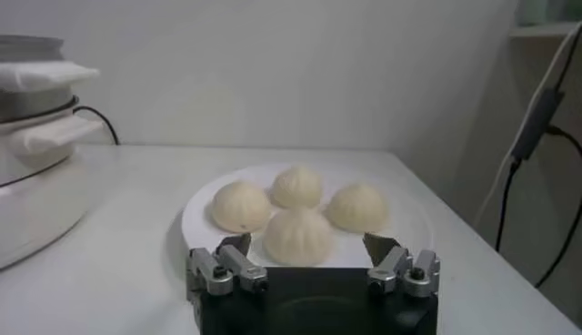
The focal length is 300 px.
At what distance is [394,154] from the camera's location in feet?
2.477

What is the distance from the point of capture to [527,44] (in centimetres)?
67.2

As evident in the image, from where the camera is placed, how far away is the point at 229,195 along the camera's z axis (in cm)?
37.6

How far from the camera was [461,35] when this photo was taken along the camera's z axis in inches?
25.61

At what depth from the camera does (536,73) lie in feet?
2.301

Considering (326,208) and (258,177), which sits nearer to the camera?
(326,208)

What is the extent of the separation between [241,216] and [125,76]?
46.4 cm

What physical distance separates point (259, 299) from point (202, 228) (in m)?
0.237

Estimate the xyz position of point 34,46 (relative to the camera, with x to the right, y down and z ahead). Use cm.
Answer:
(-25.3, -12.0, 29.1)

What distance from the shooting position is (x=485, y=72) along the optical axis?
0.688m

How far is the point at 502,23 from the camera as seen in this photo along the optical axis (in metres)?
0.649

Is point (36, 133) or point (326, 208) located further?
point (326, 208)

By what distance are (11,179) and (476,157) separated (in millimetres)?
893

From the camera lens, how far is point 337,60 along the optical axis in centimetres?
64.9

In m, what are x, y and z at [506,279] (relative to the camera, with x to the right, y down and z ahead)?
(0.235, 0.120, 0.331)

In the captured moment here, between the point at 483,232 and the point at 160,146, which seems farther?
the point at 483,232

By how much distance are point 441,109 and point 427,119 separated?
0.038m
